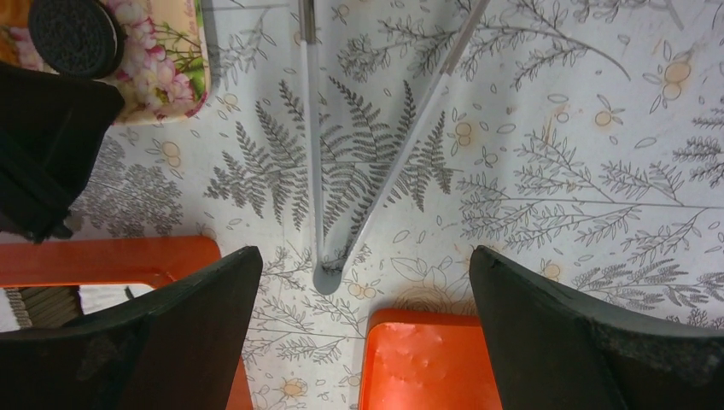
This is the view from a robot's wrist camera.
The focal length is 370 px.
how far in front of the tool tip is the black cookie seen at (76, 33), along the approach
Tell me briefly.
The black cookie seen at (76, 33) is 11.8 centimetres ahead.

Quick one: is the black cookie seen at (76, 33) leftward of the tool tip? (yes/no)
Yes

